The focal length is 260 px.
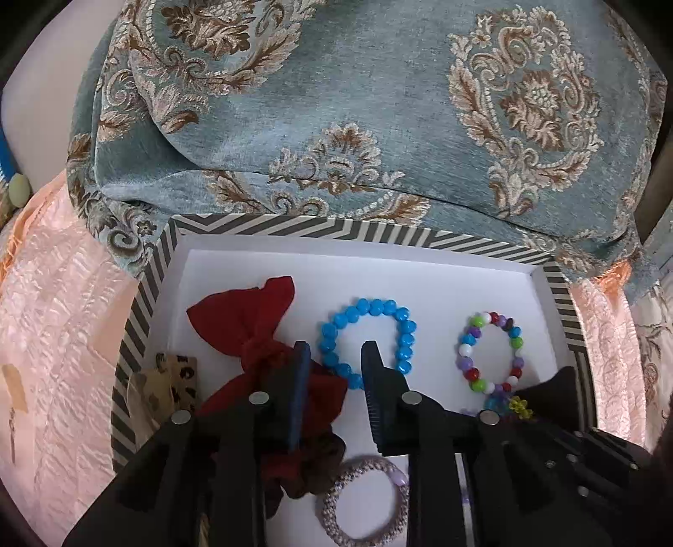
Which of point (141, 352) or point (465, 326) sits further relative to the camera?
point (465, 326)

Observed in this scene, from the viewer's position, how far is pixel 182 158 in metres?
0.182

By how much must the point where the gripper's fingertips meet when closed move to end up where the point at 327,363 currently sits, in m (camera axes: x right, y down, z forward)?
(-0.005, 0.011, 0.011)

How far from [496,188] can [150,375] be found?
0.291 metres

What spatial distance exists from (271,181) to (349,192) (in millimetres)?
61

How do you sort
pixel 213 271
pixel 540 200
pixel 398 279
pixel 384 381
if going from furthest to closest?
pixel 540 200 → pixel 398 279 → pixel 213 271 → pixel 384 381

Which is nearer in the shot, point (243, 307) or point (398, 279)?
point (243, 307)

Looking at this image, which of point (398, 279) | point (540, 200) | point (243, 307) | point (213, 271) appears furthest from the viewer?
point (540, 200)

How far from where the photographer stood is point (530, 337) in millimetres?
178

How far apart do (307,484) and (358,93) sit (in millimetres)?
254

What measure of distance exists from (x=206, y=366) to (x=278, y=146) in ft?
0.556

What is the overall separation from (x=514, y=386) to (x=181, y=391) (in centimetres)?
21.7

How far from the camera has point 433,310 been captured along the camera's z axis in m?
0.175

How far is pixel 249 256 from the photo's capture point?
0.560 ft

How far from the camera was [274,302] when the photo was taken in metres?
0.136

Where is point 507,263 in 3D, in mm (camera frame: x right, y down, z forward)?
(157, -18, 200)

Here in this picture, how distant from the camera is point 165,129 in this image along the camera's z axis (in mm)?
149

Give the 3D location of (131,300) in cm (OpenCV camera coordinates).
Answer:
(-14.9, 1.3, 14.3)

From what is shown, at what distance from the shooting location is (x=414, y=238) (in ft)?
0.571

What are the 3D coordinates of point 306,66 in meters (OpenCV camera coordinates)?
(-0.024, -0.167, 0.148)

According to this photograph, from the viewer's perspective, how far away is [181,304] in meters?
0.147

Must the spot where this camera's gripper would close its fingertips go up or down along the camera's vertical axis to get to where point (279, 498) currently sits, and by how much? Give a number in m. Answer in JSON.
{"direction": "down", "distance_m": 0.076}

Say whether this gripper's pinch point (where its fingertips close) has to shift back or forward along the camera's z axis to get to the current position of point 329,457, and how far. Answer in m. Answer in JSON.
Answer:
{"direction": "back", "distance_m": 0.025}

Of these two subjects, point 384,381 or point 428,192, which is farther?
point 428,192

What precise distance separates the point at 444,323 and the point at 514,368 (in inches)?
2.93

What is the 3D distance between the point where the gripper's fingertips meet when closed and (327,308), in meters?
0.037

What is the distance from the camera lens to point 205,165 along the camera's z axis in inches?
7.14
